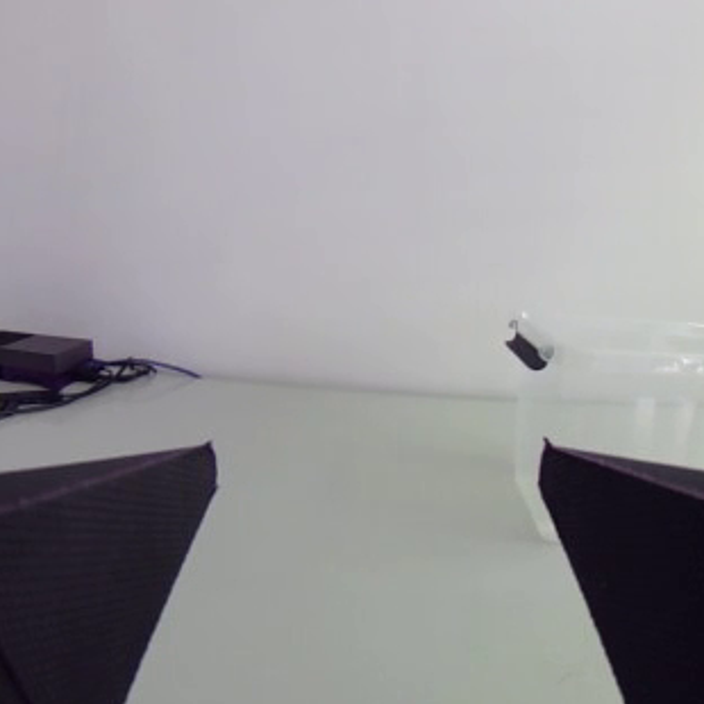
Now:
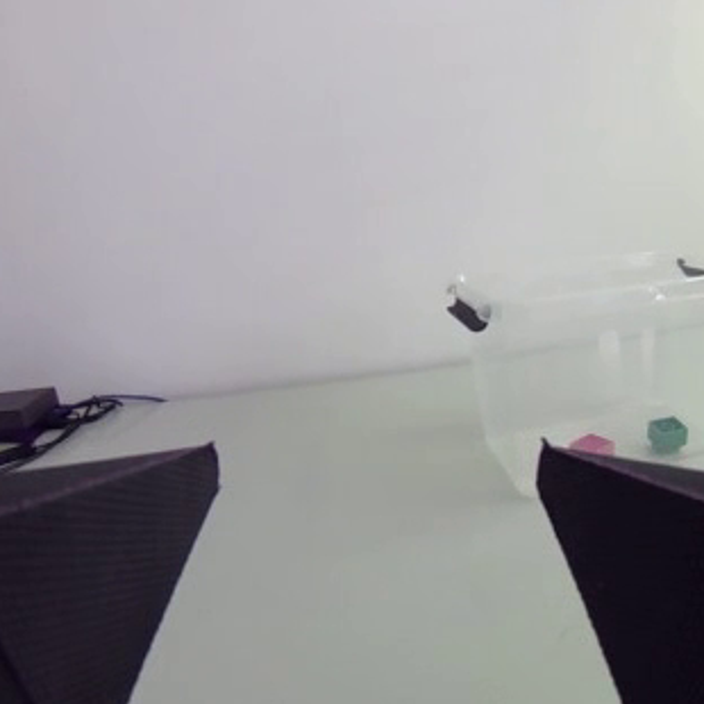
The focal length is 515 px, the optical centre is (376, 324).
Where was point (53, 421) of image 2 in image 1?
[84, 373]
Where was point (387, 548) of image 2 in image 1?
[403, 564]
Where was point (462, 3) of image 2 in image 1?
[564, 46]
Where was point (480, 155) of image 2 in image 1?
[556, 198]
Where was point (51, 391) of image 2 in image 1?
[87, 343]
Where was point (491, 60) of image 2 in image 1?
[584, 107]
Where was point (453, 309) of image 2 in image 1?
[511, 344]
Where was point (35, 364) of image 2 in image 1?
[74, 311]
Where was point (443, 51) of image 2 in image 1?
[539, 89]
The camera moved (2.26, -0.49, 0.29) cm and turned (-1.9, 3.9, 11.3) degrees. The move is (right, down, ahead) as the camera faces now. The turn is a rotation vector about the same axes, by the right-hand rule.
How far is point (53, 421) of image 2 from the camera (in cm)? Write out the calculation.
Same point in image 1: (84, 373)
Lens distortion: too large to triangulate
Depth by eye: about 70.6 cm
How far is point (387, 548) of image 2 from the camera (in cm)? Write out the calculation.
Same point in image 1: (403, 564)
Lens distortion: too large to triangulate
Depth by eye: about 37.8 cm
